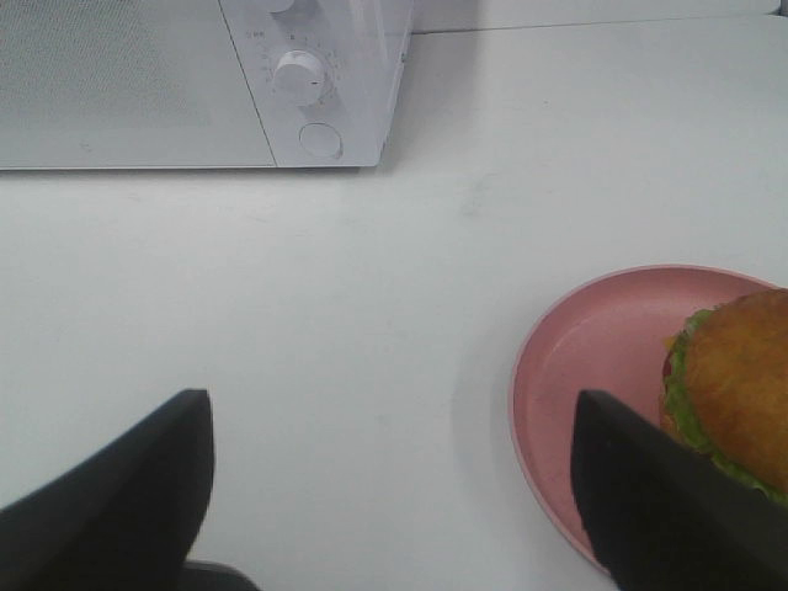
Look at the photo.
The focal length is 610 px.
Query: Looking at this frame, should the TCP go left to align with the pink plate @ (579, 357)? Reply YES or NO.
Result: NO
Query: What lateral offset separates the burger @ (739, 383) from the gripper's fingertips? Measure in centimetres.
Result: 15.8 cm right
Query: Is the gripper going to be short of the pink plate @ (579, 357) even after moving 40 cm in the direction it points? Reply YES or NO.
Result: NO
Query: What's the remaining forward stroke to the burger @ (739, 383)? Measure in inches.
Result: ~5.4 in
